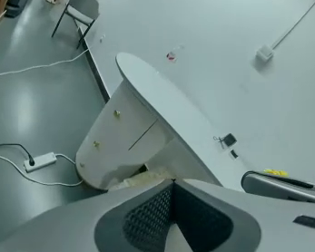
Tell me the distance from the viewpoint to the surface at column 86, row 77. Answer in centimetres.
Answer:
Estimated at 160.9 cm.
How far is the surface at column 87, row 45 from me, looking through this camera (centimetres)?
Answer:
Around 197.4 cm.
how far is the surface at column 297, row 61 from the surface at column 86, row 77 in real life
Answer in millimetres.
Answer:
The distance is about 2078 mm.
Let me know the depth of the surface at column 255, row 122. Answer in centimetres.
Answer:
72.8 cm or so.
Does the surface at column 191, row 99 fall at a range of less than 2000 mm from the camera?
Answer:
Yes
